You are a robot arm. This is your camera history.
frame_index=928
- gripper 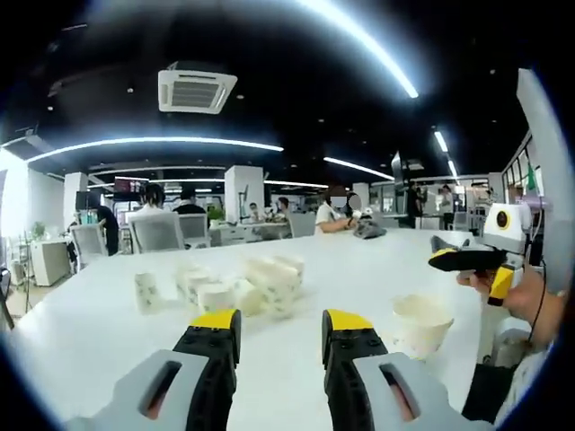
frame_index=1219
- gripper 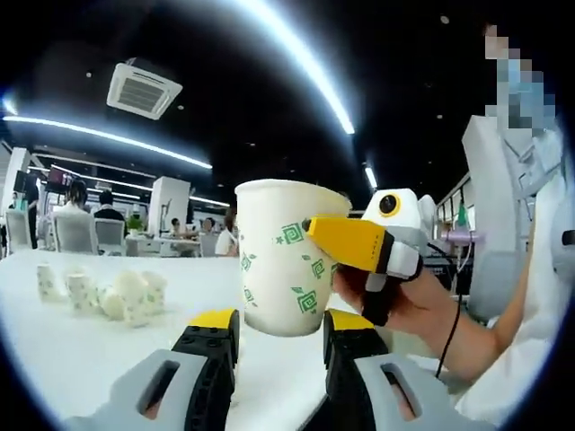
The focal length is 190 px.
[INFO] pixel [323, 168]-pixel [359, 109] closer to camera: pixel [359, 109]
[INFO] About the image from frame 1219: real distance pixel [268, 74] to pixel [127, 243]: 2.69m
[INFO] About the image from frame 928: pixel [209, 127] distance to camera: 3.01m
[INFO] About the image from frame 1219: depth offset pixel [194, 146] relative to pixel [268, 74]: 1.50m
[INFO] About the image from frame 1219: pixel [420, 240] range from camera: 0.16m
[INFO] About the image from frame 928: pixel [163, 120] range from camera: 2.45m
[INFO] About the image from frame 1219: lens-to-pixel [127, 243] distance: 1.81m
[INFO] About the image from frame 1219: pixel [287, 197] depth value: 0.09m
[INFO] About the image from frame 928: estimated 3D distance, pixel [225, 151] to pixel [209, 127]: 1.15m
